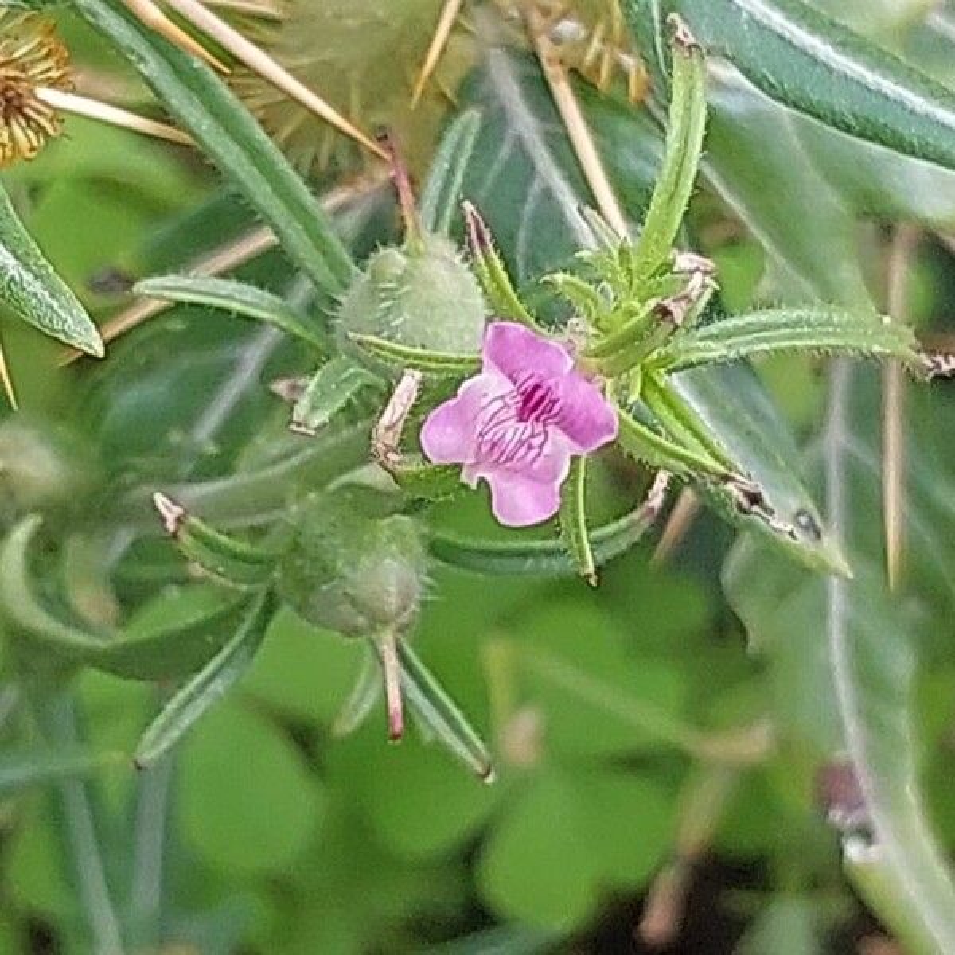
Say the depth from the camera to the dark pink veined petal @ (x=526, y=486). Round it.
15 cm.

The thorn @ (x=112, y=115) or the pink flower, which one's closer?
The pink flower.

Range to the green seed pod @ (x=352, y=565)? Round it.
18 cm.

